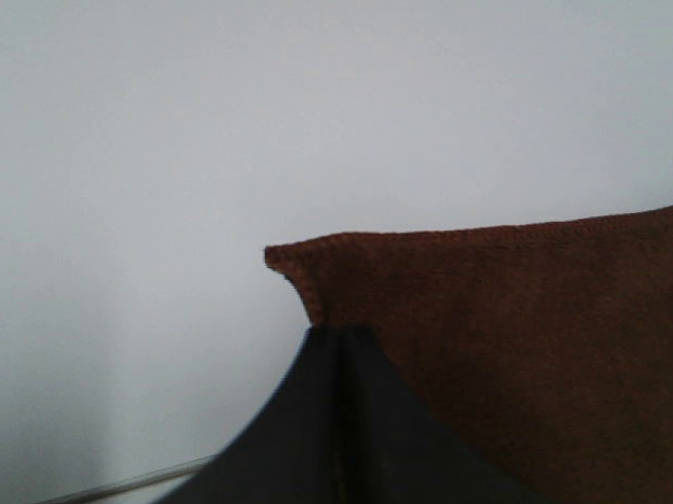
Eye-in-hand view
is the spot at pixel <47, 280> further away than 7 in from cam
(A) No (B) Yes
B
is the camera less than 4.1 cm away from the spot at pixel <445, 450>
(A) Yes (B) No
B
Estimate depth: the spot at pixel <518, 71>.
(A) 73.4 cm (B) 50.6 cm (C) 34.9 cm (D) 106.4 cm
C
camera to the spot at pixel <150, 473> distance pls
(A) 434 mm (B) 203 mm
B
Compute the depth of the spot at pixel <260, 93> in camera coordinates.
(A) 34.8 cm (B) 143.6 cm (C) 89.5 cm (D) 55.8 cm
A
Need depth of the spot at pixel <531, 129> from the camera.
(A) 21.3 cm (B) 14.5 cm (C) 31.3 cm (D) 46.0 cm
C
